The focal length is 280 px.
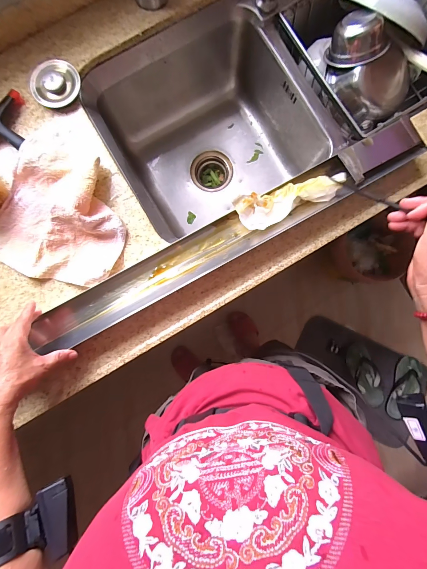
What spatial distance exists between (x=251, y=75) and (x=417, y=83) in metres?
0.371

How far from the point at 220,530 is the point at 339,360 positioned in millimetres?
1185

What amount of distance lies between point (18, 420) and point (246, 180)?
0.692m

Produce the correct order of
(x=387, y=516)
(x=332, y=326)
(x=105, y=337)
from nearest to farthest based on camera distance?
(x=387, y=516), (x=105, y=337), (x=332, y=326)

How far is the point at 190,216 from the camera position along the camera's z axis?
0.701m

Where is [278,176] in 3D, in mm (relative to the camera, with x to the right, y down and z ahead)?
(166, -276, 702)

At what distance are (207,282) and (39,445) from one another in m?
1.240

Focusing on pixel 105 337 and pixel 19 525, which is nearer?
pixel 19 525

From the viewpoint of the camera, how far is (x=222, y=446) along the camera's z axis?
8.06 inches

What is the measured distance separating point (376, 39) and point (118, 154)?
0.520 metres

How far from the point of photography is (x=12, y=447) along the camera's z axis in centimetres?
33.1

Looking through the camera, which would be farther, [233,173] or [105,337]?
[233,173]

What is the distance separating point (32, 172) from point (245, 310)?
884 millimetres

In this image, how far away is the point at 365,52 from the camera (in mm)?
521

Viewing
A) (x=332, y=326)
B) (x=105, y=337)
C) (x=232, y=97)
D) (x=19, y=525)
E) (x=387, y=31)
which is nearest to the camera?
(x=19, y=525)

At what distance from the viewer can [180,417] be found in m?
0.353

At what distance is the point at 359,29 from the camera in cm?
50.3

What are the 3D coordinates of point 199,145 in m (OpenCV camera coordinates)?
(-0.038, -0.365, 0.722)

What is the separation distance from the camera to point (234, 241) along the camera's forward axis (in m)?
0.472

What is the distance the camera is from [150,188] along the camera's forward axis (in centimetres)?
67.3

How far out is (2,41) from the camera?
47.0 cm

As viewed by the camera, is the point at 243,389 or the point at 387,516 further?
the point at 243,389

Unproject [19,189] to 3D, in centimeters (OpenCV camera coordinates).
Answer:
(-33.1, -16.2, 47.1)
